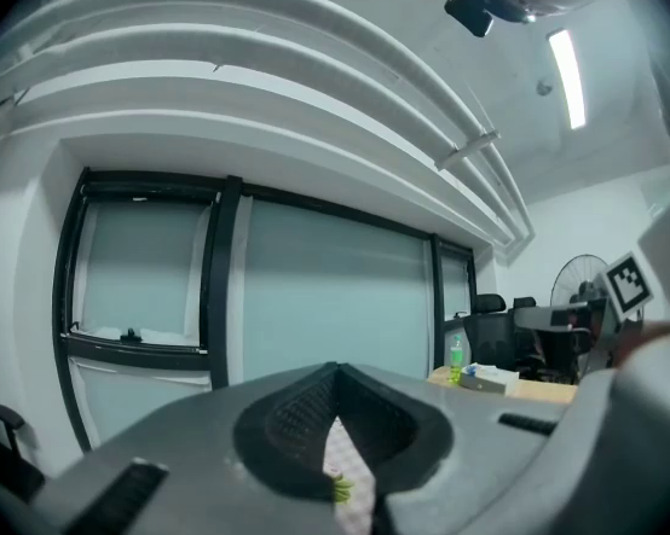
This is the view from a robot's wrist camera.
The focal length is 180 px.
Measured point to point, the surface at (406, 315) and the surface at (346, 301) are 2 ft apart.
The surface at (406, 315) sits 4 ft from the camera.
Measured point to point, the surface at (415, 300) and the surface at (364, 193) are 3 ft apart.
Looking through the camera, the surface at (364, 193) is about 3 ft away.
